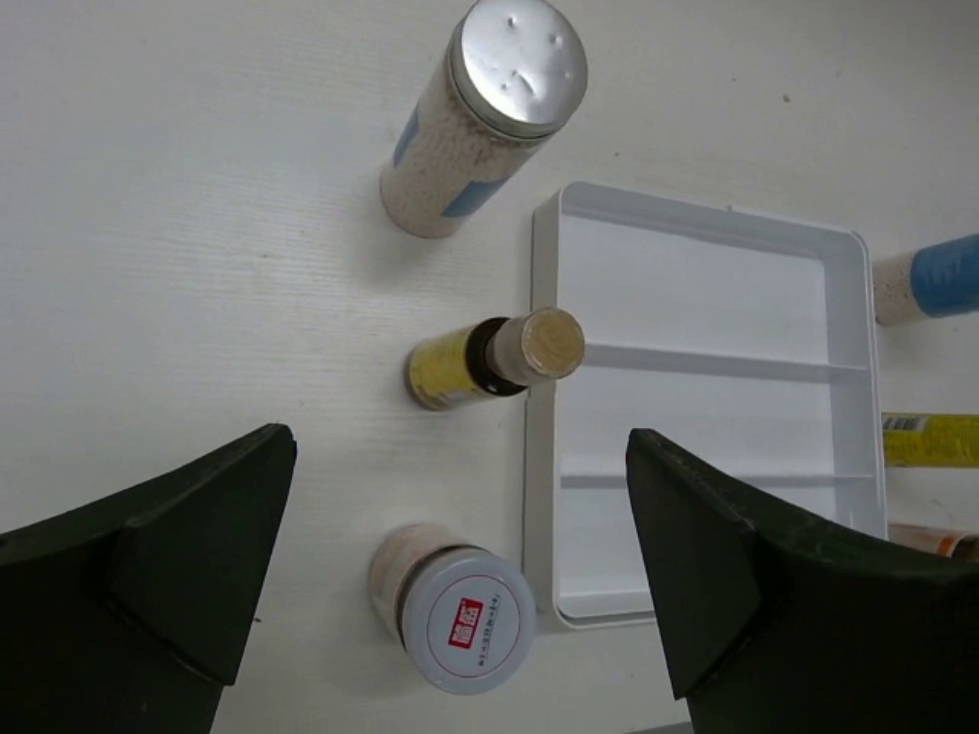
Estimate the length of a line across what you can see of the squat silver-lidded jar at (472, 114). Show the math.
Physical size ≈ 5.8 cm
Endpoints: (424, 90), (537, 147)
Size in pixels = sqrt((537 - 424)^2 + (147 - 90)^2) = 127 px
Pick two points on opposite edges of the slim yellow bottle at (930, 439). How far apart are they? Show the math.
Physical size ≈ 3.8 cm
Endpoints: (930, 415), (930, 467)
Size in pixels = 467 - 415 = 52 px
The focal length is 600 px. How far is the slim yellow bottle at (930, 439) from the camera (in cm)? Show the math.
Distance = focal length * physical size / size in pixels = 600 * 3.8 / 52 = 43.8 cm
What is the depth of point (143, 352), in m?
0.313
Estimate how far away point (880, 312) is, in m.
0.500
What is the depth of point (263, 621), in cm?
32.2
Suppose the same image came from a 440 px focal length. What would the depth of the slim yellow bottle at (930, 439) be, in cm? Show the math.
Distance = focal length * physical size / size in pixels = 440 * 3.8 / 52 = 32.2 cm
